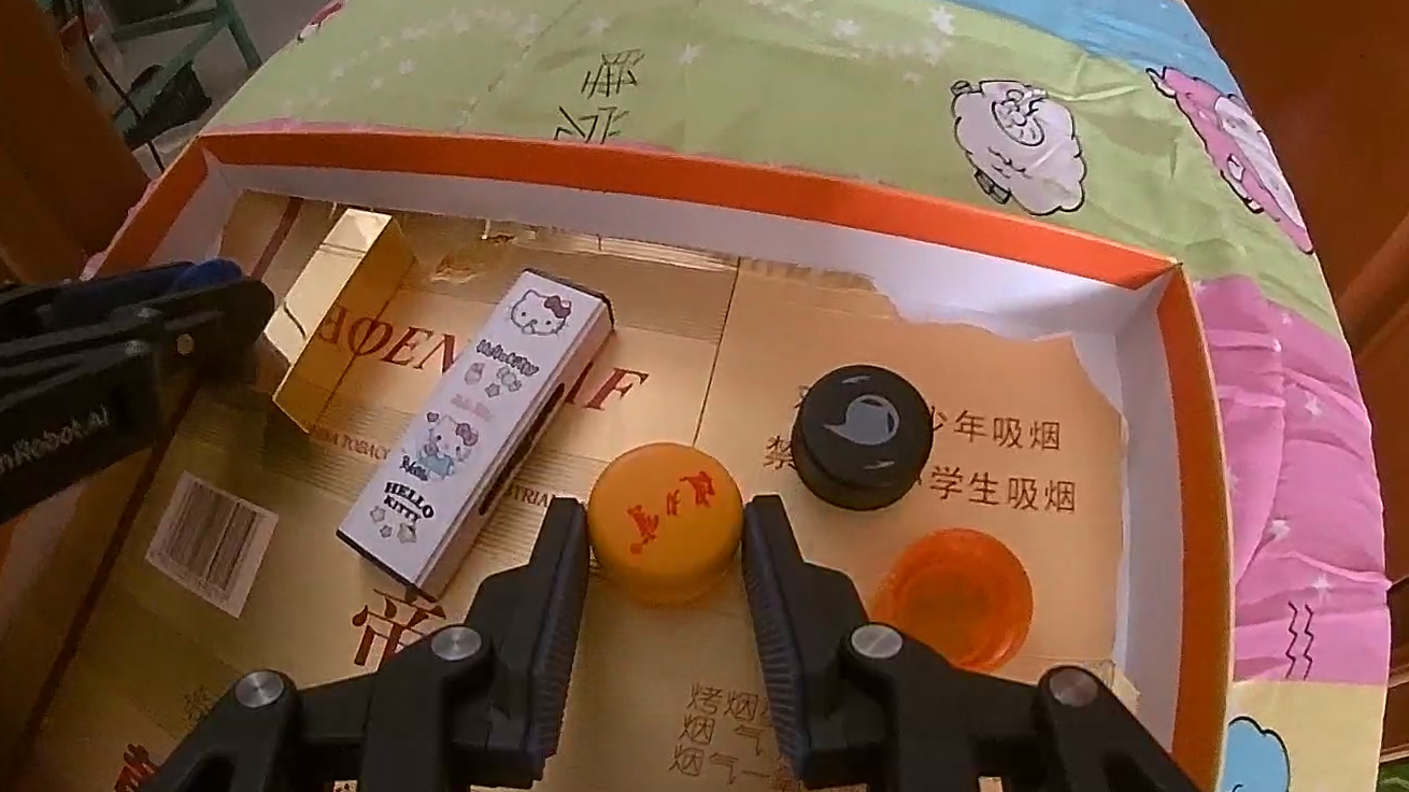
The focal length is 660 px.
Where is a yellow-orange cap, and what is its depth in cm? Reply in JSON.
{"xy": [666, 521], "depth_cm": 11.7}
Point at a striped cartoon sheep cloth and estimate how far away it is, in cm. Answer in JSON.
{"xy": [784, 26], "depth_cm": 23.4}
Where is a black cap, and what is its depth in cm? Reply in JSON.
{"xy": [865, 437], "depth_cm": 12.8}
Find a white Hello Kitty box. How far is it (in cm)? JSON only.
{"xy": [481, 440], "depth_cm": 13.3}
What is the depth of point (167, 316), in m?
0.13
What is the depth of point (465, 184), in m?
0.17
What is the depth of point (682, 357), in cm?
15.5
